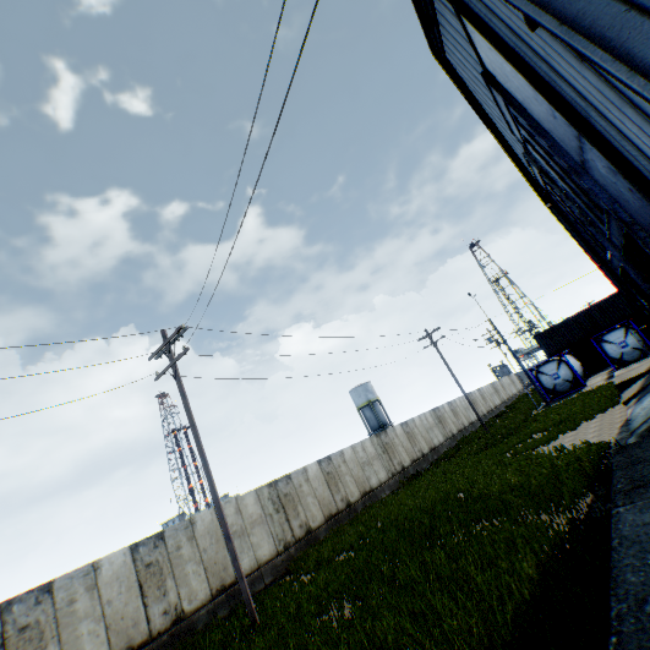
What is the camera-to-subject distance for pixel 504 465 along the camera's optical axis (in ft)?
54.4

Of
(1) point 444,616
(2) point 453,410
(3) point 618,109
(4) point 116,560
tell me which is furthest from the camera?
(2) point 453,410

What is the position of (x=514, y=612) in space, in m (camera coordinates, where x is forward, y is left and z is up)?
(5.51, -2.47, -3.76)

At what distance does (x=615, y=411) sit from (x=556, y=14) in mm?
18378

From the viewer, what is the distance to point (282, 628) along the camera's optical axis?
10.4m

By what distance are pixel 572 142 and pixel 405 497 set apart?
17.2m

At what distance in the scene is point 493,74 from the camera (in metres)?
11.2

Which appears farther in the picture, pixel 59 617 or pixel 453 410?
pixel 453 410

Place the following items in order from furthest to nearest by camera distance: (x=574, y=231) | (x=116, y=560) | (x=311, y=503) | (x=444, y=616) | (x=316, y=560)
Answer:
1. (x=574, y=231)
2. (x=311, y=503)
3. (x=316, y=560)
4. (x=116, y=560)
5. (x=444, y=616)

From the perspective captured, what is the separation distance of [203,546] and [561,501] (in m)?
12.9

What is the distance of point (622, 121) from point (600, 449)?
10570 mm

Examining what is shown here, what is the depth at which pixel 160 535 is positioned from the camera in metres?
14.9

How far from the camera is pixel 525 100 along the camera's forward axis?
1022 cm

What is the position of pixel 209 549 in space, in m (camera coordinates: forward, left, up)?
(15.96, 4.62, -8.83)

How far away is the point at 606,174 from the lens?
866 cm

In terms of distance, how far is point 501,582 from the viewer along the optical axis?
22.3 ft

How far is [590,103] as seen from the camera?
20.8 feet

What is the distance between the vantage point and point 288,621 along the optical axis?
1073 centimetres

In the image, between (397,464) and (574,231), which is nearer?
(574,231)

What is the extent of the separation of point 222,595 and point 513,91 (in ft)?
64.2

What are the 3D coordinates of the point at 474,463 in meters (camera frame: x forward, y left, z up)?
(19.89, -7.22, -6.67)

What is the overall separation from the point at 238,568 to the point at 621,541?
9966 mm

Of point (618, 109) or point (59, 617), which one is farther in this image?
point (59, 617)
